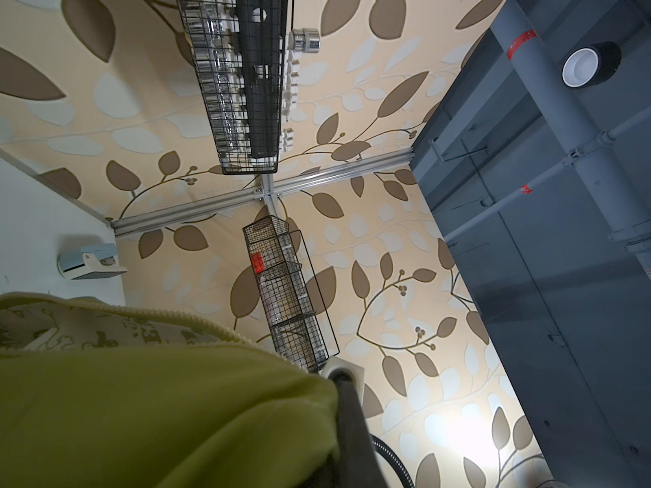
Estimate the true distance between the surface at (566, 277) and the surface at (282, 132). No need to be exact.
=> Roughly 314 cm.
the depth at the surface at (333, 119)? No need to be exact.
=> Roughly 69 cm.
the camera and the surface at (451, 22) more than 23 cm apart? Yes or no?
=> Yes.
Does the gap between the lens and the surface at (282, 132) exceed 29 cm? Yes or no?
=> Yes.
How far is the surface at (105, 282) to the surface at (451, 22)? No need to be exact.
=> Roughly 89 cm.
